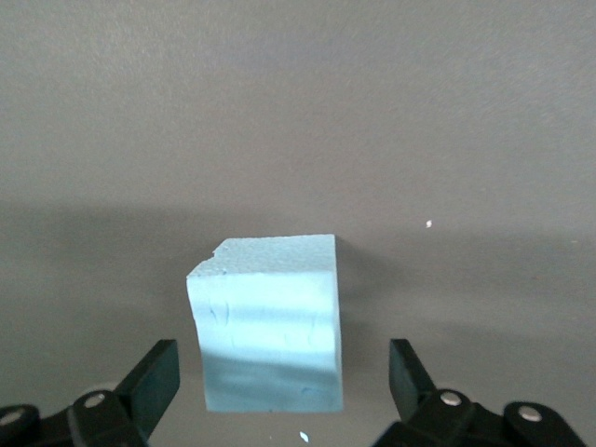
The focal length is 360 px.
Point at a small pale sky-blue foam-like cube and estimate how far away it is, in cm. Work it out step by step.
Position in the image: (264, 297)
Opposite edges: (196, 329), (339, 322)
Apparent size = sqrt((339 - 196)^2 + (329 - 322)^2) = 143 px
True size ≈ 5.5 cm
Depth = focal length * true size / apparent size = 360 * 5.5 / 143 = 13.8 cm
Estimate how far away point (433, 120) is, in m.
0.18
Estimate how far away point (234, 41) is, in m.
0.17
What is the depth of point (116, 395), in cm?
11.3
